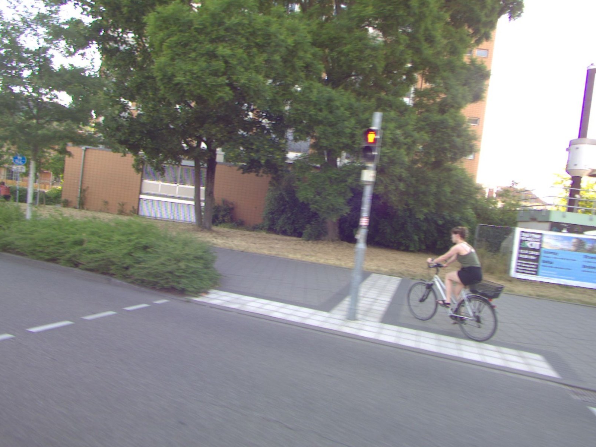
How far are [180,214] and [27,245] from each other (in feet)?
70.1

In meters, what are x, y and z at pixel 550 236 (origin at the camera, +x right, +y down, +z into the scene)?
(8.88, 0.44, 12.78)

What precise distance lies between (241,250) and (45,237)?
688cm

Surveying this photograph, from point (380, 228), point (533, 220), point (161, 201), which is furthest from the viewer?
point (161, 201)

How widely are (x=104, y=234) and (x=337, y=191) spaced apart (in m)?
8.17

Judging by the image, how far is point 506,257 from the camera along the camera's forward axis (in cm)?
1354

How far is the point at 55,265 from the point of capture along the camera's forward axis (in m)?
7.80

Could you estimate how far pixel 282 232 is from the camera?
1015 inches

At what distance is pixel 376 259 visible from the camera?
49.6ft

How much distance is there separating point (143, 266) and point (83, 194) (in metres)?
26.9

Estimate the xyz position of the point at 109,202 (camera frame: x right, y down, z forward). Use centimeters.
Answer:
(-1492, -160, 2940)

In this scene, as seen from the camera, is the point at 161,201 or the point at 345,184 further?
the point at 161,201

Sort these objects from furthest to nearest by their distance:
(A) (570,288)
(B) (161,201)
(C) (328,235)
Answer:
(B) (161,201) > (C) (328,235) > (A) (570,288)

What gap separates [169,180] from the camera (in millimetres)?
29149

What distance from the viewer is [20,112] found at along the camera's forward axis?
9715 mm

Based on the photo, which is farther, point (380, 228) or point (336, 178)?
point (380, 228)

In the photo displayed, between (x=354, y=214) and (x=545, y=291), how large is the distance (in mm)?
12918

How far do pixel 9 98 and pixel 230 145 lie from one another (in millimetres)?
5823

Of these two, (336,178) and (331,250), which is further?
(331,250)

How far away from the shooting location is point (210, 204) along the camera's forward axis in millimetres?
18421

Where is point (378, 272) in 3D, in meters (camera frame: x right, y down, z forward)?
(2.63, 1.55, 11.96)

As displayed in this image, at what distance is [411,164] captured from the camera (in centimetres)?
1467

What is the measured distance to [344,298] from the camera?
26.4ft
